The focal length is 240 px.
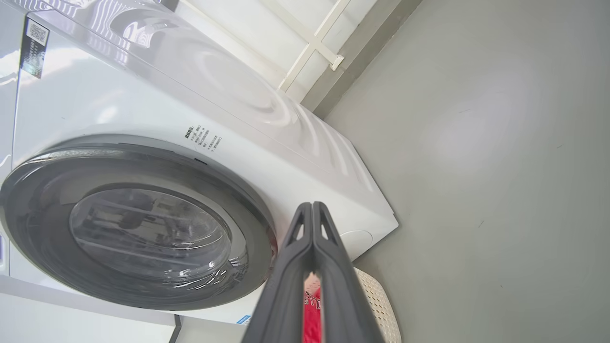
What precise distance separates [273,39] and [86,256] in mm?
1192

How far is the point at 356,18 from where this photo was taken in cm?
122.1

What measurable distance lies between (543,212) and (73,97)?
74.2cm

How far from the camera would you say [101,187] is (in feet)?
1.244

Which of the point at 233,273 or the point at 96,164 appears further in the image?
the point at 233,273

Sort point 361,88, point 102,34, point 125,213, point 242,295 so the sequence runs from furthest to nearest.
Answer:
point 361,88, point 242,295, point 125,213, point 102,34

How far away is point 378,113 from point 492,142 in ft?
1.520

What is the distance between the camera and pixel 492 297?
385mm

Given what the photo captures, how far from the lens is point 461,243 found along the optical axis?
0.465m

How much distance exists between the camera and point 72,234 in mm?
435

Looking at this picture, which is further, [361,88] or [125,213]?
[361,88]

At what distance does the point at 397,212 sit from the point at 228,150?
46.8 cm

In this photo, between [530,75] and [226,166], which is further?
[530,75]

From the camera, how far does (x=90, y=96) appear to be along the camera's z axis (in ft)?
1.008

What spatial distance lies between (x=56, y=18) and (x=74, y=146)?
6.52 inches

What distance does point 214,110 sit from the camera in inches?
14.96

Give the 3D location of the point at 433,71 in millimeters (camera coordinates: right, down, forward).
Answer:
(419, -391, 749)

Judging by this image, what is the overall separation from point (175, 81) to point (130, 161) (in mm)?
141

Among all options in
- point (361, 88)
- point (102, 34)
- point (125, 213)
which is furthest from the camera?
point (361, 88)

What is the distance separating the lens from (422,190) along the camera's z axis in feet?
1.954

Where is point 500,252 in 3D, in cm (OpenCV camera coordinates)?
(34.7, 11.0, 40.4)

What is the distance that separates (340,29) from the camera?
1.238 metres

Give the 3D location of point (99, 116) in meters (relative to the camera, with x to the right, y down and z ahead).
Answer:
(-0.296, -0.107, 0.324)
